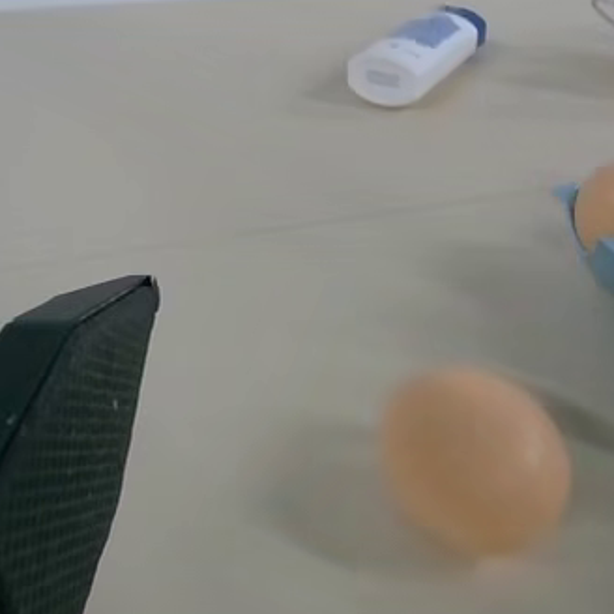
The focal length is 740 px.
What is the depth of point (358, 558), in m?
0.166
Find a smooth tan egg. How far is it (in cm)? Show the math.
Position in the image: (478, 470)
Endpoints: (425, 375), (525, 546)
Span in the image = √((525 - 425)² + (546 - 375)²) = 198 px
Physical span ≈ 4.2 cm
Distance from the camera = focal length × physical span / span in the image = 740 × 4.2 / 198 = 15.7 cm
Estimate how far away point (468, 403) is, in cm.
15.9
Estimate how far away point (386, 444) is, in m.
0.162
